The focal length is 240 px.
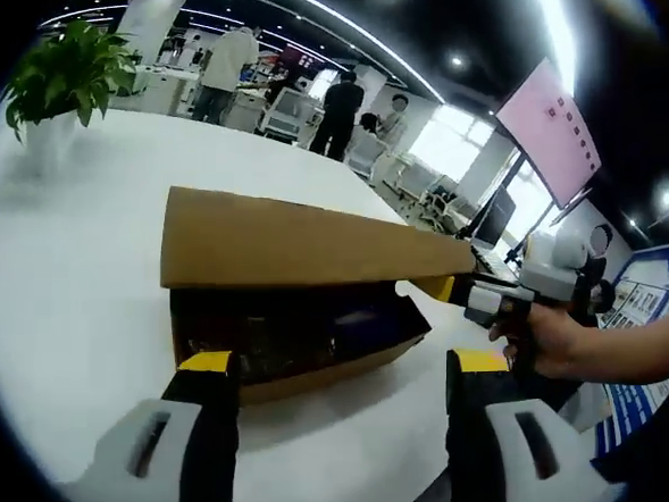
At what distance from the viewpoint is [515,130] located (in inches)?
22.02

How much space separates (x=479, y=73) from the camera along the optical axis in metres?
2.604

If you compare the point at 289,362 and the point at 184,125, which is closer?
the point at 289,362

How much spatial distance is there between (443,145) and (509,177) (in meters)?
4.739

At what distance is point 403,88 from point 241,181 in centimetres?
689.1

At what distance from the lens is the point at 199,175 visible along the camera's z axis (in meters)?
0.471

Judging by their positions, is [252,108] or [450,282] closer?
[450,282]

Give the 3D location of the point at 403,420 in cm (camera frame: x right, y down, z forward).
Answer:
(9.2, 22.9, 25.4)

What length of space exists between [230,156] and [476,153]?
5.042 meters

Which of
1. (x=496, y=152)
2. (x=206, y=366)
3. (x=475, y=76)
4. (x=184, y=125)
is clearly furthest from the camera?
(x=496, y=152)

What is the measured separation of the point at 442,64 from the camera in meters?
3.094

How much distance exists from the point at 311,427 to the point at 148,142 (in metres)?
0.740

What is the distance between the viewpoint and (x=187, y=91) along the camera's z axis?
2202 millimetres

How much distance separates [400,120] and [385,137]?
34.4 centimetres

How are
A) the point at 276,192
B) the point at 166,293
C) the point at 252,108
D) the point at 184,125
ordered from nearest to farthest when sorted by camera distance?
the point at 166,293 → the point at 276,192 → the point at 184,125 → the point at 252,108

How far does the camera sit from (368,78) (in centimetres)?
552.9

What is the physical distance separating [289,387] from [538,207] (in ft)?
15.420

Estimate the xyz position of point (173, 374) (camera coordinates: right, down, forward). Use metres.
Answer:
(-0.163, 0.124, 0.178)

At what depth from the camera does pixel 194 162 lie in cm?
50.2

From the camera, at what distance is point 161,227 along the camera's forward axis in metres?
0.308

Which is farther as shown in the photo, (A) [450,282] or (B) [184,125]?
(B) [184,125]

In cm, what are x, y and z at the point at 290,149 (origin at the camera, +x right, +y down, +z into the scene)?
(-19.7, -44.7, 98.0)

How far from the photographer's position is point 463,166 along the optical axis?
428.7cm
